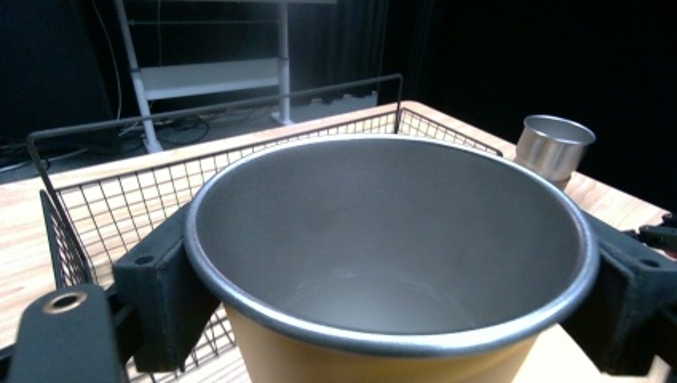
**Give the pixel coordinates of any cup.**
(391, 264)

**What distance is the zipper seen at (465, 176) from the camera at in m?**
I don't see the zipper anywhere in the frame.

